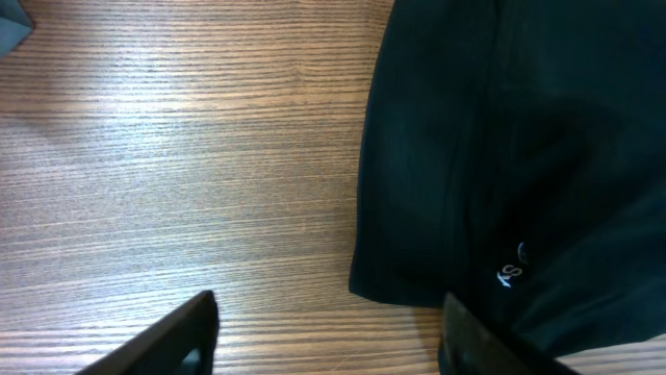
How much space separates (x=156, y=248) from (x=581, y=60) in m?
0.274

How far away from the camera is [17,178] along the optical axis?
18.0 centimetres

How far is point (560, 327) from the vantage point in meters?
0.228

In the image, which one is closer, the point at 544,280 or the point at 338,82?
the point at 338,82

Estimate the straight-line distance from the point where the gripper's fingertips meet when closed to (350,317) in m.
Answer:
0.135

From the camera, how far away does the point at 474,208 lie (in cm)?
20.9

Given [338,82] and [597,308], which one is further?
[597,308]

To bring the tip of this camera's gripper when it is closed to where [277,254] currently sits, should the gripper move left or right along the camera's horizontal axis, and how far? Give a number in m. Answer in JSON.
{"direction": "left", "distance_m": 0.033}

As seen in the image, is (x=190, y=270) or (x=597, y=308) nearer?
(x=190, y=270)

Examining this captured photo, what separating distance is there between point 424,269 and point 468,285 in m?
0.033

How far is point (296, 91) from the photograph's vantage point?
0.612ft

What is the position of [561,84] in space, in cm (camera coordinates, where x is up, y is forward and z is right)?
(6.2, 20.0, 13.6)

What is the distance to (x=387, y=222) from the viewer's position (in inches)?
8.12

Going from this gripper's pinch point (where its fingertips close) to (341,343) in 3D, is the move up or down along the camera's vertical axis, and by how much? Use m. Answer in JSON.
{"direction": "down", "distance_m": 0.069}

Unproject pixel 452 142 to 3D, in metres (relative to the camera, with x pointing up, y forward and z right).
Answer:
(0.028, 0.201, 0.071)

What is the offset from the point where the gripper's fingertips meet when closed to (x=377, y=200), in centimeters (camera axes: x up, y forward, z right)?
(2.6, 10.8, 2.7)

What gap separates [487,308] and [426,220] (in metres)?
0.075

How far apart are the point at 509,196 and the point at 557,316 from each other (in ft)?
0.302

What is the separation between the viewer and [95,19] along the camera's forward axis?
0.168 m

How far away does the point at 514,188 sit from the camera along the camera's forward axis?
0.209 m

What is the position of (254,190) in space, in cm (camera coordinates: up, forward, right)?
(-0.1, 19.5, -4.6)

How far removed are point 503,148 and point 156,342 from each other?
20.3cm

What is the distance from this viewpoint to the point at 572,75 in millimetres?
200

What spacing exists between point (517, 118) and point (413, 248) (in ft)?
0.329

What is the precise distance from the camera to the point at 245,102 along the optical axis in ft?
0.606
